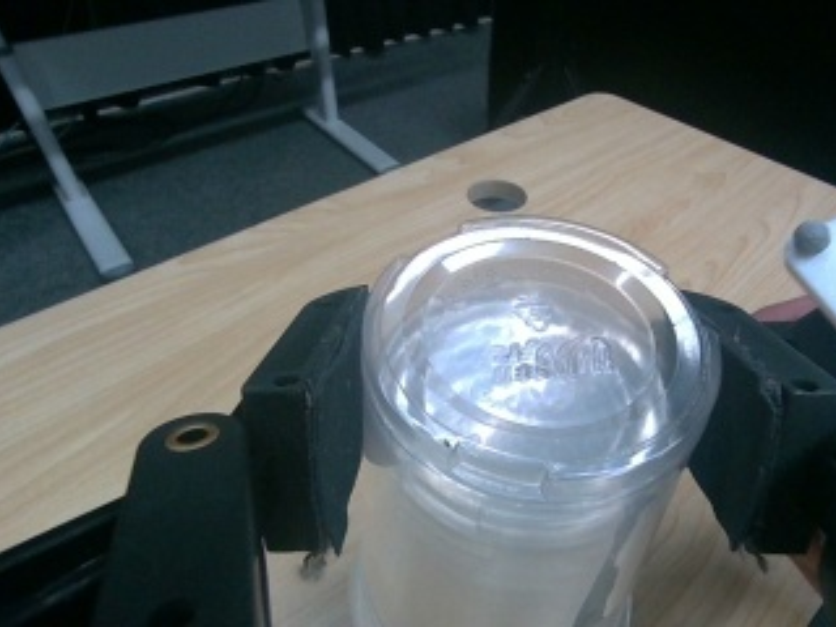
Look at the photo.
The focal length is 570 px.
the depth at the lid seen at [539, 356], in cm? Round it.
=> 9 cm
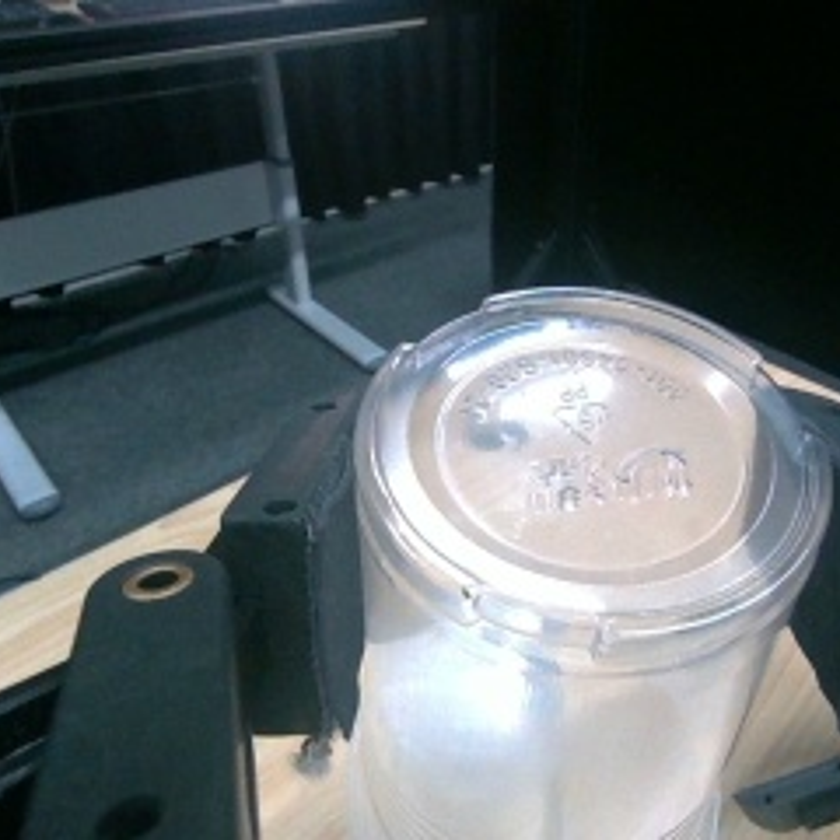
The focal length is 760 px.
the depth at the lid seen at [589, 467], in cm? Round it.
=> 9 cm
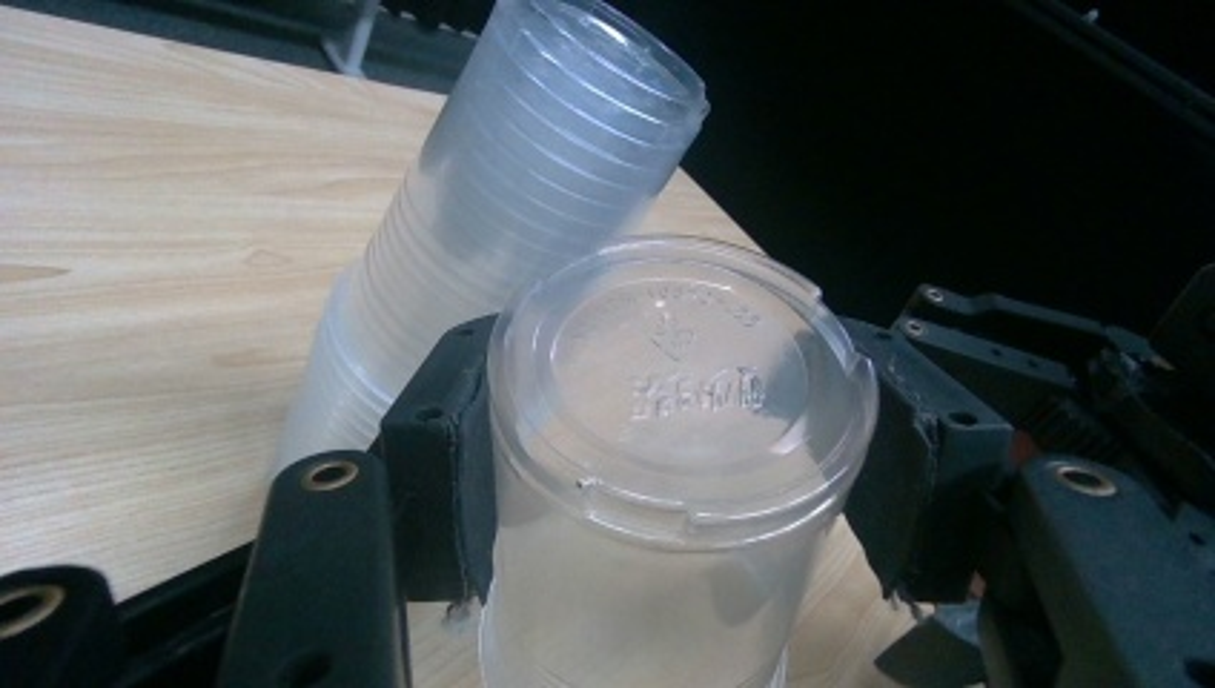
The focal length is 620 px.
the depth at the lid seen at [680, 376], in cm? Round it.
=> 9 cm
